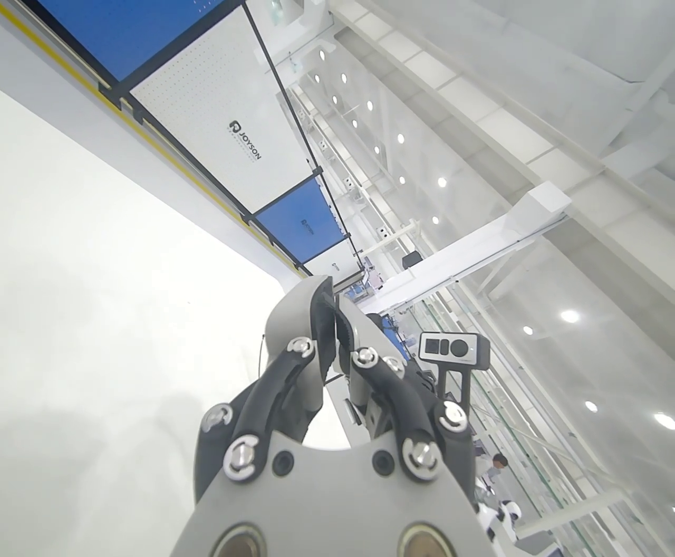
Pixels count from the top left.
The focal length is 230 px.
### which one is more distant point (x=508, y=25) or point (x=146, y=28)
point (x=508, y=25)

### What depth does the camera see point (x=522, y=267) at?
~10.7 ft

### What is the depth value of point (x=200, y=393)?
~1.0 ft

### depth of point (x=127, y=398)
~0.7 ft

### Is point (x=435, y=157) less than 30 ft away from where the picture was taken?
yes

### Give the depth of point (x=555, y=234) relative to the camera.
~8.6 ft

